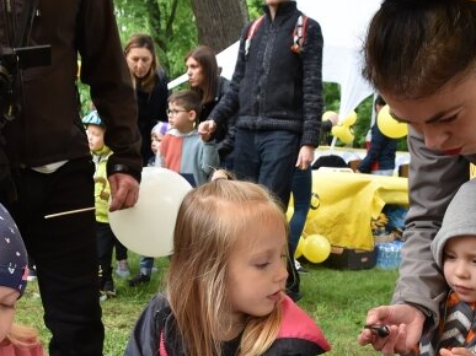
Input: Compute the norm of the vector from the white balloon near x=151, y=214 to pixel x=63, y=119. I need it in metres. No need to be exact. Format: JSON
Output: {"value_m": 1.23}
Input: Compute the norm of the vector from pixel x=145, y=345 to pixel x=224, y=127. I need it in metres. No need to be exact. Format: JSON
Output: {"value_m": 2.29}
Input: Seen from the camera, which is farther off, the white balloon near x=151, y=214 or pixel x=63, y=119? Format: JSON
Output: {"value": "white balloon near x=151, y=214"}
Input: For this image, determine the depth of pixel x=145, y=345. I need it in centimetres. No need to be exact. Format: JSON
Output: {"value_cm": 160}
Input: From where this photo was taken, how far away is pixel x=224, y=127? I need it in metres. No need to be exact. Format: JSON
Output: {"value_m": 3.75}
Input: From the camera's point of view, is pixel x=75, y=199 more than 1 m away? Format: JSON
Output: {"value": true}
